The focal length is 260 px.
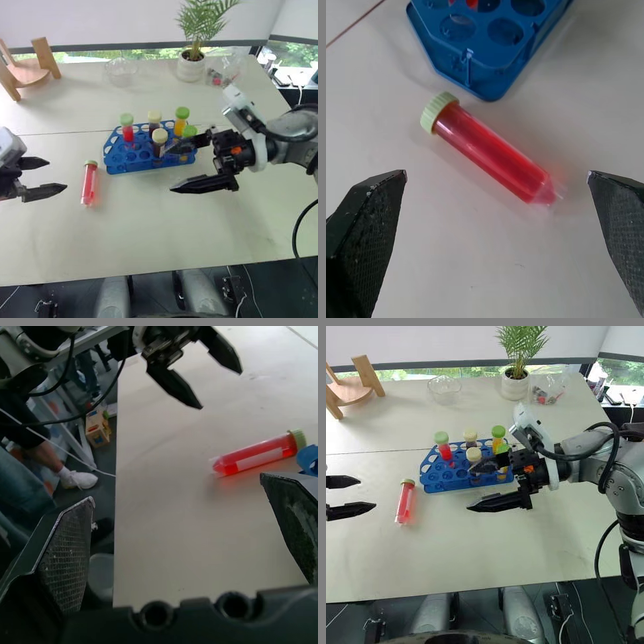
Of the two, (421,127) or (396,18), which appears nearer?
(421,127)

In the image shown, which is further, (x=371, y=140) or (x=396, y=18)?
(x=396, y=18)

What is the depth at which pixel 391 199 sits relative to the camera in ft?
0.27

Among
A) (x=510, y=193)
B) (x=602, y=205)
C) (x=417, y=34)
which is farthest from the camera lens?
(x=417, y=34)

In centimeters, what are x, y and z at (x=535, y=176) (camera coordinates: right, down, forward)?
(3.4, 1.2, 18.1)

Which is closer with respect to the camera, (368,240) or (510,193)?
(368,240)

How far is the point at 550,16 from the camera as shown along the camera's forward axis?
0.21m

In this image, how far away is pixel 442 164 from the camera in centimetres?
20.2

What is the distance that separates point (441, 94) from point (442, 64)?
0.162ft

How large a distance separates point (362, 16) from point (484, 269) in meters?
0.26

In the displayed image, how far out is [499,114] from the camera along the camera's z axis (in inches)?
8.65

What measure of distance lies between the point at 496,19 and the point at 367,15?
136 millimetres

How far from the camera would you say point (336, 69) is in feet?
0.74

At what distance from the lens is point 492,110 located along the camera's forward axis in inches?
8.70

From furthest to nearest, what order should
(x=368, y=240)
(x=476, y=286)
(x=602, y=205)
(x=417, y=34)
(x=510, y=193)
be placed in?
(x=417, y=34), (x=510, y=193), (x=476, y=286), (x=602, y=205), (x=368, y=240)

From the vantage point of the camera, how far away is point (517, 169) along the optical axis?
0.18 meters

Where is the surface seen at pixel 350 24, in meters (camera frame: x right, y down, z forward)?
(-0.129, -0.129, 0.243)

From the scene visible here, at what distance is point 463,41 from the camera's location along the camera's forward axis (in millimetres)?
190

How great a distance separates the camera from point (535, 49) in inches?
9.59

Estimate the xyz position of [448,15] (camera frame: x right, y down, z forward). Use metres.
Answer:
(-0.028, -0.109, 0.196)

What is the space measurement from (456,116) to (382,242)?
0.13 meters

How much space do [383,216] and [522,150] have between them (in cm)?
14.8

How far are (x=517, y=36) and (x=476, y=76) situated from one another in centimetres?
4.6
